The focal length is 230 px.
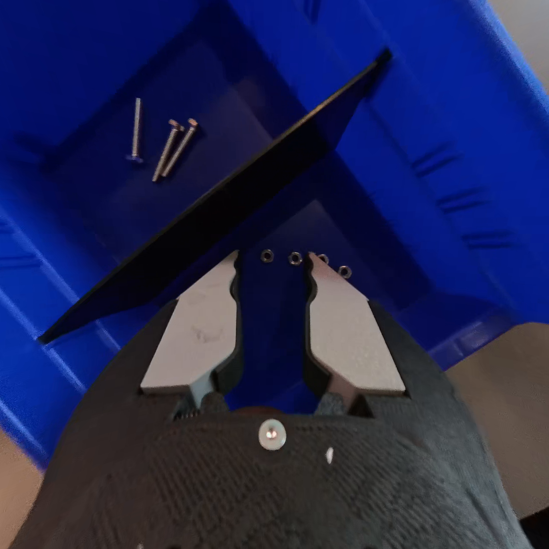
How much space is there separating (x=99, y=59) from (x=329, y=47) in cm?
14.6

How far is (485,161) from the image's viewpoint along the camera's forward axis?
89 millimetres

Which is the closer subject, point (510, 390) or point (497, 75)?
point (497, 75)

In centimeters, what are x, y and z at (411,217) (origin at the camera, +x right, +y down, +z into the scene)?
(8.6, -3.6, 14.4)

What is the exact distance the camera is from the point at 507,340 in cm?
17.9

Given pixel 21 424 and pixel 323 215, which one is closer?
pixel 21 424

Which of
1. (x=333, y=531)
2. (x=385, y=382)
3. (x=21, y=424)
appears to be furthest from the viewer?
(x=21, y=424)

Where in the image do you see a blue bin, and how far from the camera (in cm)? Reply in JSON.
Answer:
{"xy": [445, 148], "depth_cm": 9.8}

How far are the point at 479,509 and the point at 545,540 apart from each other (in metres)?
0.35

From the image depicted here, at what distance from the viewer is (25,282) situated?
121 millimetres

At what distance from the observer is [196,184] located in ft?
0.57

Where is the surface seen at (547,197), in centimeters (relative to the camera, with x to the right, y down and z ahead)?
(9.5, -2.7, 8.0)

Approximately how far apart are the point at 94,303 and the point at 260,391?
0.439ft

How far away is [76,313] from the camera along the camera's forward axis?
11.1cm

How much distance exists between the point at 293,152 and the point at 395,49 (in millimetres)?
53

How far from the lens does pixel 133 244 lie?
0.593 ft

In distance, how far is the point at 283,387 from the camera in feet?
0.61

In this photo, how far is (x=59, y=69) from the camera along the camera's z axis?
14.0 centimetres

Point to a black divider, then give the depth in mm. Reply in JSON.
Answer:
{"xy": [237, 196], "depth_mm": 119}
